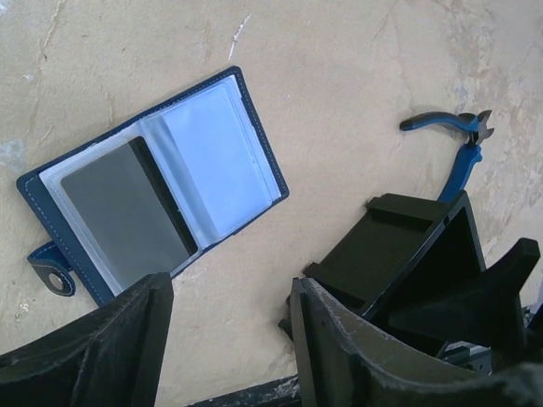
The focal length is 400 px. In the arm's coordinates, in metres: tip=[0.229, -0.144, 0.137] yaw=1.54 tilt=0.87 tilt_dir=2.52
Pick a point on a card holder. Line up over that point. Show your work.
Card holder: at (145, 196)
Going straight down, the gripper lands at: (133, 230)
Offset right in the image: about 0.008 m
Offset up in the image: about 0.019 m
Image right, in the arm's axes = (cos(yaw), sin(yaw)) = (cos(1.54), sin(1.54)) = (0.031, 1.000)
Image up, in the arm's axes = (-sin(yaw), cos(yaw)) = (-1.000, 0.031)
Move = offset right * image right + offset up * image up = 0.008 * (0.031, 1.000) + 0.019 * (-1.000, 0.031) = (-0.019, 0.009) m
New position = tip + move = (0.229, -0.144) + (-0.019, 0.009) = (0.210, -0.135) m
Length of the move = sqrt((-0.019)^2 + 0.009^2) = 0.021 m
Lined up to begin with (within 0.02 m)? 0.021 >= 0.02, so no
